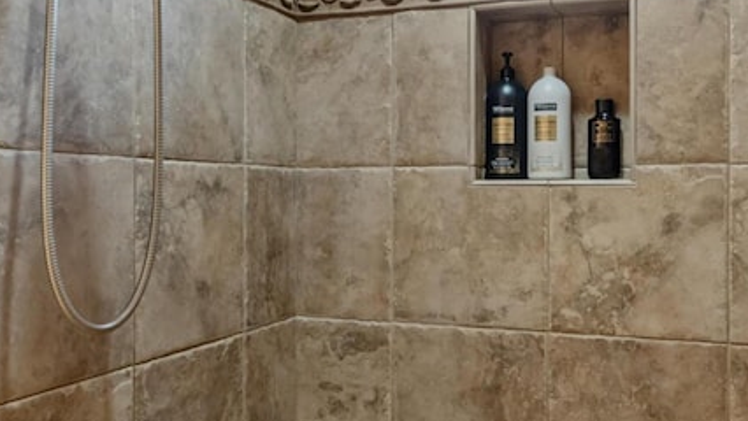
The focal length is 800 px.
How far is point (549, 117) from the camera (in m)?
1.620
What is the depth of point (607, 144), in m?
1.590
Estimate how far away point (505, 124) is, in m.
1.652
